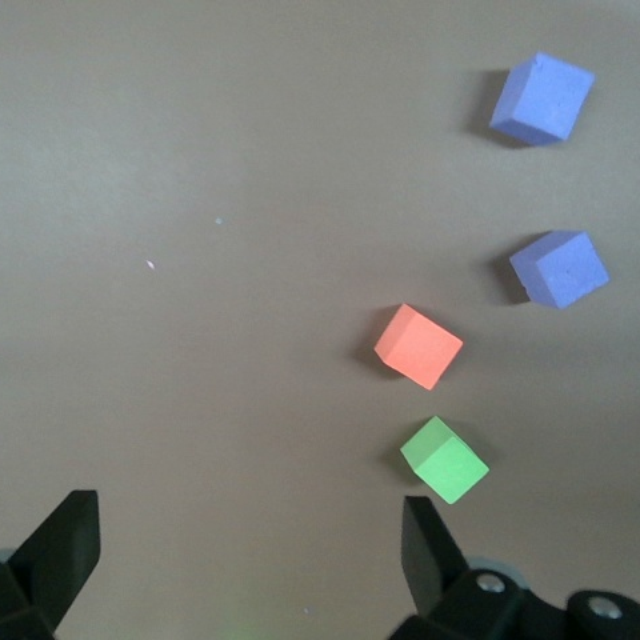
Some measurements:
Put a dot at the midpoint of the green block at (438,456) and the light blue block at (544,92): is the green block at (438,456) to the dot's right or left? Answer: left
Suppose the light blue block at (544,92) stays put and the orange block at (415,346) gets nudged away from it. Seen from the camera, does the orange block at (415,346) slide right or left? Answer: left
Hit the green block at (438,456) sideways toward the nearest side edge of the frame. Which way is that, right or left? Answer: right
